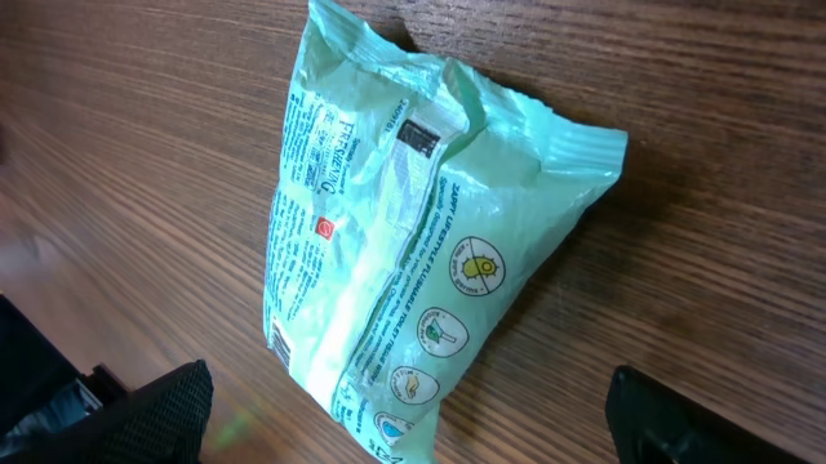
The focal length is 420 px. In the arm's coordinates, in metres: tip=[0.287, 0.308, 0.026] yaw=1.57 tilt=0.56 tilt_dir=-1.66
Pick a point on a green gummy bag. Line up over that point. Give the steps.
Green gummy bag: pixel (443, 179)
Going straight down, the gripper lands at: (420, 370)
Error right in the picture: about 0.003 m
Error up in the picture: about 0.047 m
Picture right, in the arm's axes = (cos(yaw), sin(yaw)) = (cos(1.57), sin(1.57)) = (0.001, 1.000)
Picture up, in the arm's axes = (-sin(yaw), cos(yaw)) = (-1.000, 0.001)
Move = error right * picture right + error up * picture up = 0.003 * (0.001, 1.000) + 0.047 * (-1.000, 0.001) = (-0.047, 0.003) m
Target = tip + move = (0.287, 0.308) + (-0.047, 0.003) = (0.240, 0.311) m
Length of the move = sqrt((-0.047)^2 + 0.003^2) = 0.047 m
Lined up to begin with (within 0.02 m)? 0.047 >= 0.02, so no
